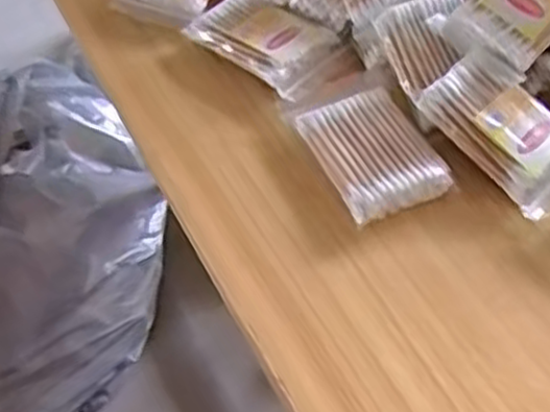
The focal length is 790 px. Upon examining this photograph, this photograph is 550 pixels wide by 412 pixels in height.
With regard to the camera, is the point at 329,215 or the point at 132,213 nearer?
the point at 329,215

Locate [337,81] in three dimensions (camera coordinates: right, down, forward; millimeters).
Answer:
(37, -73, 465)

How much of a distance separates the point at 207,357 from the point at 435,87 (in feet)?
1.982

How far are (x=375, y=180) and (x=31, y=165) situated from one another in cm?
57.7

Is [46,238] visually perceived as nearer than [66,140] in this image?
Yes

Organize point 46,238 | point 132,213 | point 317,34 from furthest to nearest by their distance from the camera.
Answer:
1. point 132,213
2. point 46,238
3. point 317,34

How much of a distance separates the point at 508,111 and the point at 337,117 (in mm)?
91

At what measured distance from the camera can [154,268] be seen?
94.8 centimetres

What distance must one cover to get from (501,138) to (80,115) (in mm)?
667

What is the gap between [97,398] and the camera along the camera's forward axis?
0.909 meters

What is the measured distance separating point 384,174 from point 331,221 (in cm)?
3.6

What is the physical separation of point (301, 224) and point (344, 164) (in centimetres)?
4.2

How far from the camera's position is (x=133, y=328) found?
0.909 metres

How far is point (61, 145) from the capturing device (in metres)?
0.962

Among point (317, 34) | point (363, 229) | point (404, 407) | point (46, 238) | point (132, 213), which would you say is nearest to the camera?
point (404, 407)

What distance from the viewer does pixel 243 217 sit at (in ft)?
1.325

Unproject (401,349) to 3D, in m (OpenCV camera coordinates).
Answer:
(0.058, 0.066, 0.360)

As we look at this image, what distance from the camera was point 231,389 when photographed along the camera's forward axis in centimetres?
93.3

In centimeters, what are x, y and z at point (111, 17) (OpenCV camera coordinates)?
(-10.9, -12.6, 52.4)

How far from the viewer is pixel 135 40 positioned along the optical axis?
0.500 metres

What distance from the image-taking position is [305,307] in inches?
14.63

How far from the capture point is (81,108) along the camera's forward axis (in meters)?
0.968

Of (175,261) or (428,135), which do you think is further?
(175,261)
